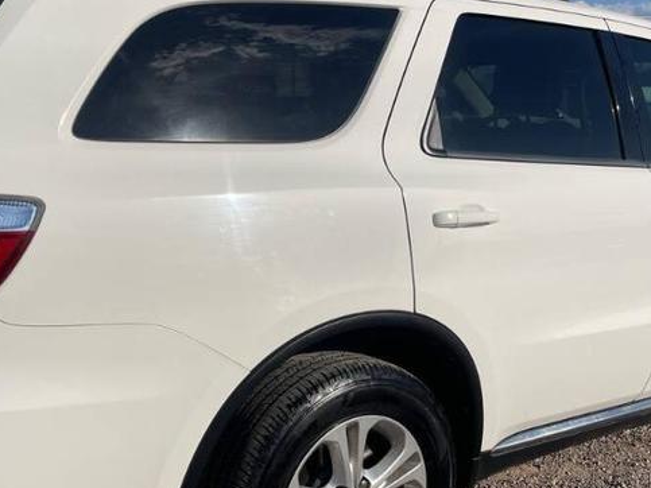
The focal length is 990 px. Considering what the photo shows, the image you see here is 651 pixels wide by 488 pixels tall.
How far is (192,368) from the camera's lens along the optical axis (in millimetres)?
2301

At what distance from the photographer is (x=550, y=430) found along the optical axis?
126 inches

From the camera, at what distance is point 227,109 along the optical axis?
2481 mm

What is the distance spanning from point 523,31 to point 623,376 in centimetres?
121

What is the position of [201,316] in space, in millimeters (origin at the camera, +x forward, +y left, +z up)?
(2294, 289, -169)

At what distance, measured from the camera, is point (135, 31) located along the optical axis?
93.5 inches

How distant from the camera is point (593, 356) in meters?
3.23

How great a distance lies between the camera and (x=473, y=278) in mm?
2830

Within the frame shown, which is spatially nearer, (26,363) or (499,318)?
(26,363)

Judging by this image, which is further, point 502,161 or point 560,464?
point 560,464

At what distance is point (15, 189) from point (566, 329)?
179 cm

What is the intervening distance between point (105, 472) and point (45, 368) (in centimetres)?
30

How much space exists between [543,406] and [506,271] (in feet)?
1.75

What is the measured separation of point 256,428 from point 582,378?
4.30 feet

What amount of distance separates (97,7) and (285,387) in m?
1.01

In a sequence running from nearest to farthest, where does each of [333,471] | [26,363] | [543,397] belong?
1. [26,363]
2. [333,471]
3. [543,397]

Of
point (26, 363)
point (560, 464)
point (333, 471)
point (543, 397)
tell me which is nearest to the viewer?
point (26, 363)

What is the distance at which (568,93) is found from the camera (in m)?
3.37

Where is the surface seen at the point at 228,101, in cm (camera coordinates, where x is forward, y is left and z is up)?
(249, 24, 35)

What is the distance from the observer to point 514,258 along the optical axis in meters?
2.93

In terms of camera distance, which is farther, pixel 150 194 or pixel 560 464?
pixel 560 464

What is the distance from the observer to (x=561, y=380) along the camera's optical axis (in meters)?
3.16

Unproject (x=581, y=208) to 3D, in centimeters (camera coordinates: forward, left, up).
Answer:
(315, -82, 11)
